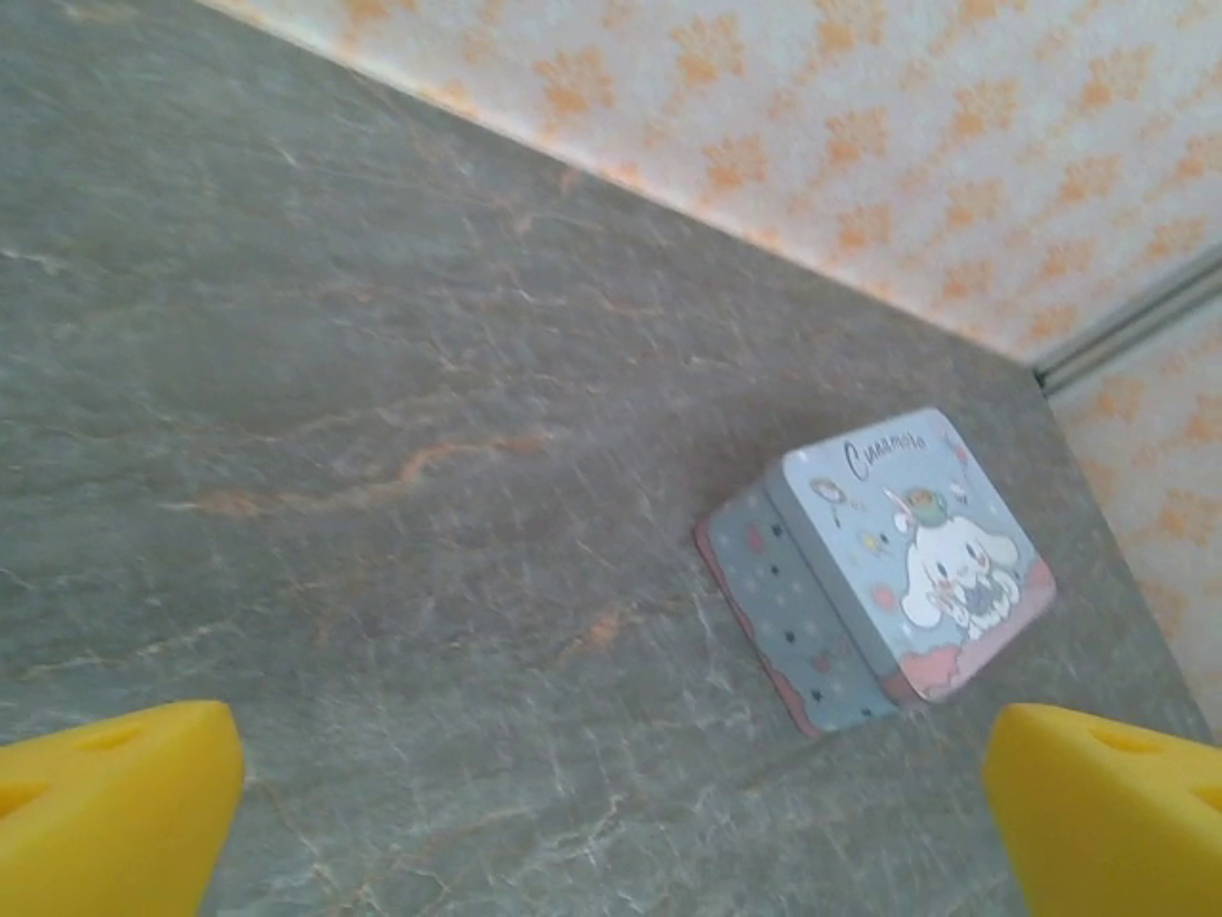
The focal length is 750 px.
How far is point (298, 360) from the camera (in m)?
0.335
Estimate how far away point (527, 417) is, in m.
0.389
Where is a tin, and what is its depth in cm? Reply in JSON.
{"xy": [888, 562], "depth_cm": 35.5}
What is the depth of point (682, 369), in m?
0.476
